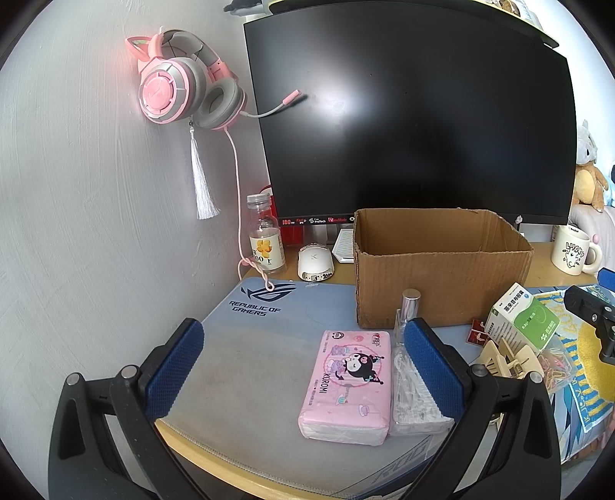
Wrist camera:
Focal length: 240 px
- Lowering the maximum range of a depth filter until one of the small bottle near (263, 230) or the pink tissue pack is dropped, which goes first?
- The small bottle
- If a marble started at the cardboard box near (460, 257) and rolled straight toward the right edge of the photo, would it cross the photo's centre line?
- No
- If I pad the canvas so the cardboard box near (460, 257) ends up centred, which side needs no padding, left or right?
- Left
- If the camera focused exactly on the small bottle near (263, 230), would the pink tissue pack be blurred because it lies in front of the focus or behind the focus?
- In front of the focus
